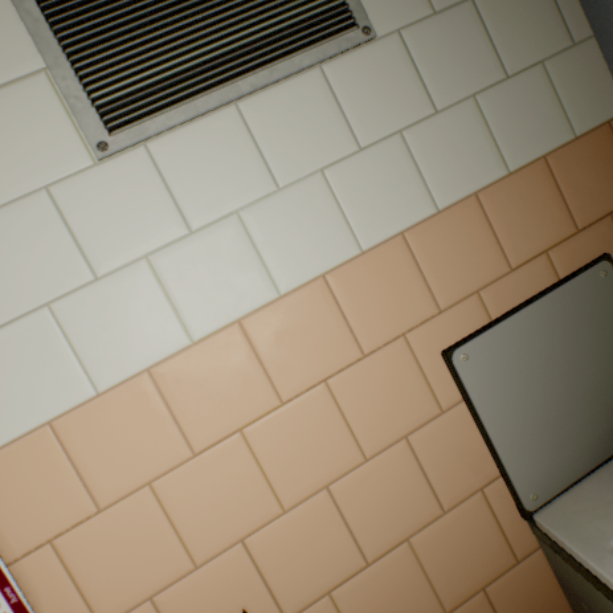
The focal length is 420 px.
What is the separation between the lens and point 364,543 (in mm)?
1213

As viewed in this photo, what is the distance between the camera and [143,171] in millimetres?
1017

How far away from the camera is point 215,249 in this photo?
107 cm

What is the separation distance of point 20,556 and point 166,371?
53 centimetres

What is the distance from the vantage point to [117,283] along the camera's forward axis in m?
1.03

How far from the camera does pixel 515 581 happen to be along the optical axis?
1.31 metres

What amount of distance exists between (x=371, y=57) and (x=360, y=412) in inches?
37.9

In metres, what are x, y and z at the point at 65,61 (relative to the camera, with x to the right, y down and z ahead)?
(-0.57, -0.58, 0.95)

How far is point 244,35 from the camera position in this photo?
3.32ft

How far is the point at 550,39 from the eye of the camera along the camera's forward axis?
1177mm

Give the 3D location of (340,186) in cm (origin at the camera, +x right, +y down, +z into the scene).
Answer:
(9, -33, 111)

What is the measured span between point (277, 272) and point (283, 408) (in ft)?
1.17

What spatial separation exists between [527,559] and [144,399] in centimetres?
117

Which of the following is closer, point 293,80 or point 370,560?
point 293,80

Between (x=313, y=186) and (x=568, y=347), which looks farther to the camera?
(x=568, y=347)

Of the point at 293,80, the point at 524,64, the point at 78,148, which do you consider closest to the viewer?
the point at 78,148

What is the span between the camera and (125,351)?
1.05 m

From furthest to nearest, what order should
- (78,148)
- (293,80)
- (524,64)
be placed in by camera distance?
(524,64) → (293,80) → (78,148)

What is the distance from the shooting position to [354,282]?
1140 mm

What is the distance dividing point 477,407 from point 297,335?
0.55 metres

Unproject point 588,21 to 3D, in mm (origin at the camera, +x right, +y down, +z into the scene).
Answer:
(847, -856, 1186)

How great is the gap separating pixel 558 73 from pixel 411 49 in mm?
465

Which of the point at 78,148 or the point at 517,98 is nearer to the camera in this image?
the point at 78,148
